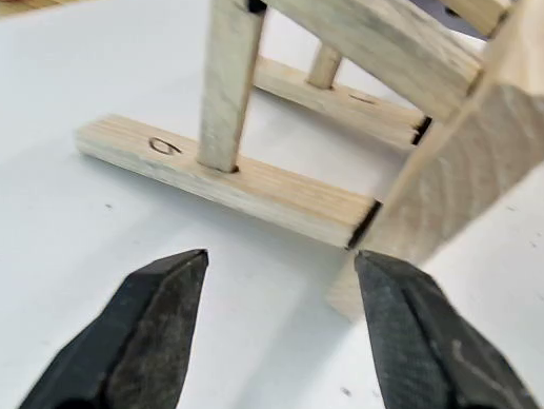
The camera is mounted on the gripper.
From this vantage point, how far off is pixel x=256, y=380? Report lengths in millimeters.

About 149 mm

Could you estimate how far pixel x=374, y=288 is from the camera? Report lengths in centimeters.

About 8.2 cm

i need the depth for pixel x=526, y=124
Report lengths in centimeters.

About 8.9 cm

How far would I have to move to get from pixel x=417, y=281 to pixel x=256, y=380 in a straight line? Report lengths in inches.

About 4.4 in

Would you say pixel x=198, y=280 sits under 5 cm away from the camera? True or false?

False

